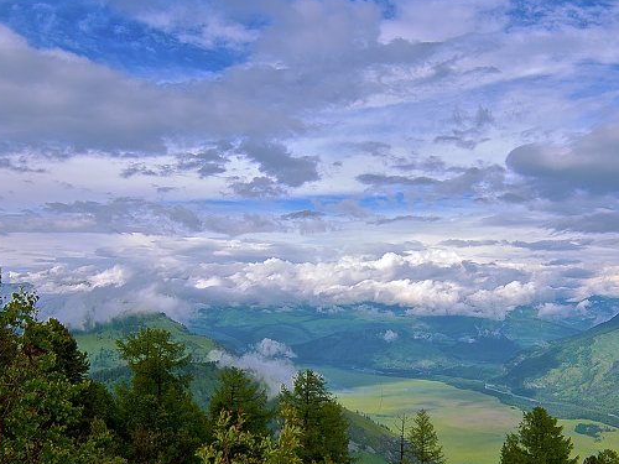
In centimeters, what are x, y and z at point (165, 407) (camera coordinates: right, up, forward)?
(-915, -1195, 3727)

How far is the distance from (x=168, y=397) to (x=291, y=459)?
3140 centimetres

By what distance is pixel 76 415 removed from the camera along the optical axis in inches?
449

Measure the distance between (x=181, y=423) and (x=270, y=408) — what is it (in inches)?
441

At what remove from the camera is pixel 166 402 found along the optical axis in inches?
1495

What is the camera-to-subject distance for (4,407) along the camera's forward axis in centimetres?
1113

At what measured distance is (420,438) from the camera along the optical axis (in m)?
42.0

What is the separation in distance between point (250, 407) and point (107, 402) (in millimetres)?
12691

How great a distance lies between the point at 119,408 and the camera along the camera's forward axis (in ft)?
136

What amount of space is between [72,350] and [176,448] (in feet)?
48.7

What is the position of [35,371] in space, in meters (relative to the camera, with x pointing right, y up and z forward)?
(-5.23, -2.87, 11.57)

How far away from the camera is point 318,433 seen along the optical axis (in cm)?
3876

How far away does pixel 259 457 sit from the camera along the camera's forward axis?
10.6 meters

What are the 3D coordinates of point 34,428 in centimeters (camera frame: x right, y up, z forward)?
(-501, -379, 1087)

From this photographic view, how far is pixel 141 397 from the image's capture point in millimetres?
37761

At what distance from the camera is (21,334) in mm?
11940
